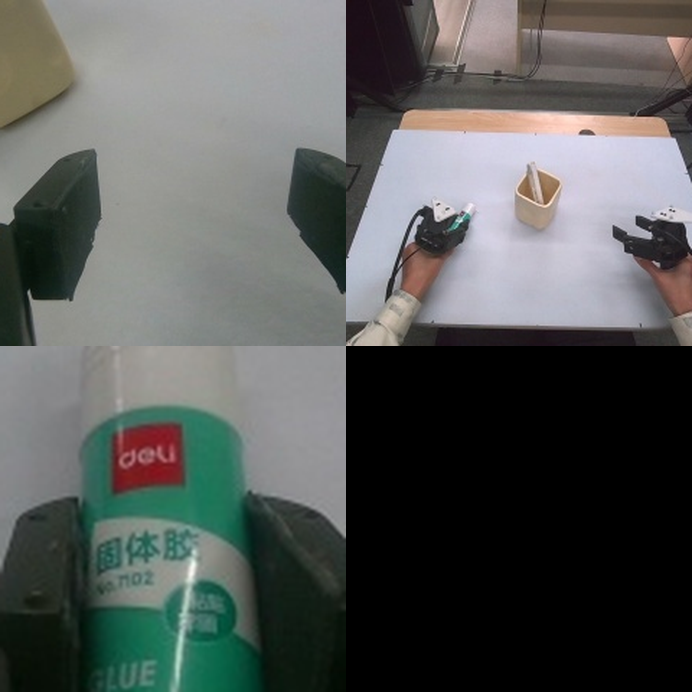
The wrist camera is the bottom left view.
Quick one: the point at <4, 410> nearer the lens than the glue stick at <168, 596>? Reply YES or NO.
NO.
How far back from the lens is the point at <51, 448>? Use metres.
0.123 metres.
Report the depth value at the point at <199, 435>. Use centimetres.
8.9 centimetres.
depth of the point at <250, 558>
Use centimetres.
8.7 centimetres.
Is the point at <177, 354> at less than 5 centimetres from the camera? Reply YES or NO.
NO.
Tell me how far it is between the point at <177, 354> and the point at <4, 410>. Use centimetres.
4.5 centimetres.
